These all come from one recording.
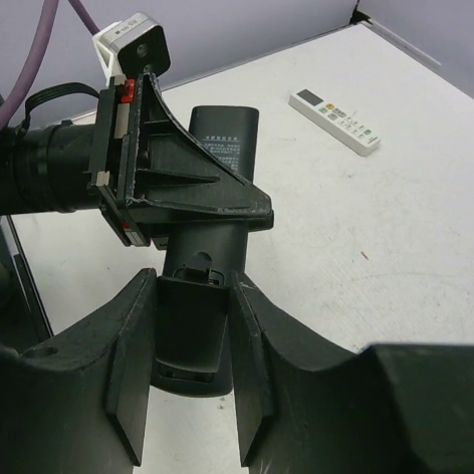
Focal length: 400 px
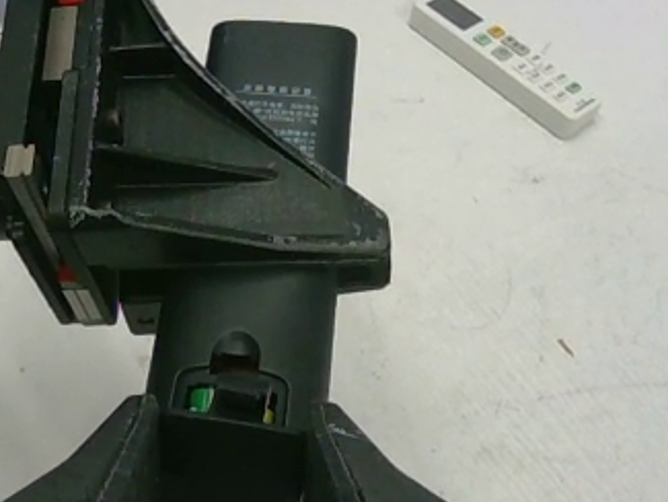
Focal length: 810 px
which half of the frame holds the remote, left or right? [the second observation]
right
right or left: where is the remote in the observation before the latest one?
right
